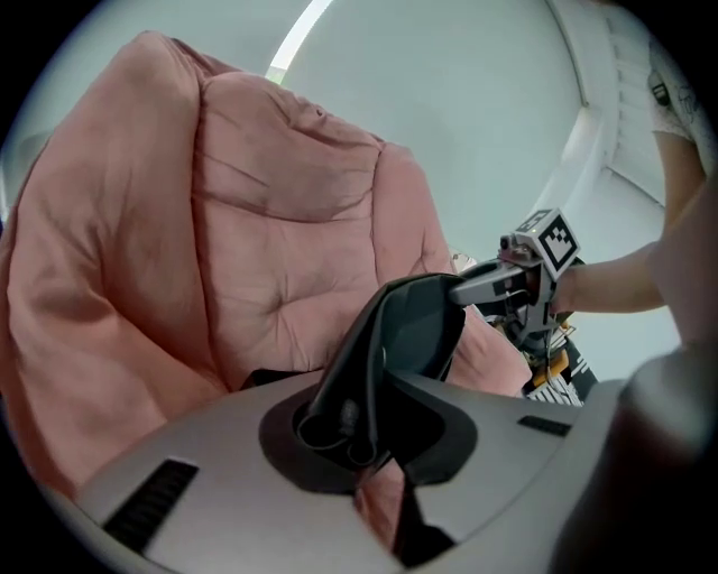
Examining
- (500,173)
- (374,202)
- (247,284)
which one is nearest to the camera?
(247,284)

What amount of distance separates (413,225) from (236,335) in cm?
41.4

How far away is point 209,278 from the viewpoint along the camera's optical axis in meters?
0.17

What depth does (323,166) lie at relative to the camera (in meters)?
0.24

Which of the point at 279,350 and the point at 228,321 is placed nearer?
the point at 228,321

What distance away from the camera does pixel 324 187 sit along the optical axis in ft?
0.88

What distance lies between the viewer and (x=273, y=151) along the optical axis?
0.18 metres

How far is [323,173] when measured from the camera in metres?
0.25

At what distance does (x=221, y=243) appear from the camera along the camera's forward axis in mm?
175

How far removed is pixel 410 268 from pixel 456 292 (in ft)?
0.72

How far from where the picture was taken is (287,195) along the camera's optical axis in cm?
23.4

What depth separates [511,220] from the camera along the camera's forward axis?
38.60 inches

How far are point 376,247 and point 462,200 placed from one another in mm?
686

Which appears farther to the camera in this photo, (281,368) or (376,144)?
(376,144)

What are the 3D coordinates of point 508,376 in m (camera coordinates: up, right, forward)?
(-0.201, 0.328, 0.278)

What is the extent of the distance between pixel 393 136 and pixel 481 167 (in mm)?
518

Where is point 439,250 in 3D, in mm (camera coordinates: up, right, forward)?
(90, 198, 402)
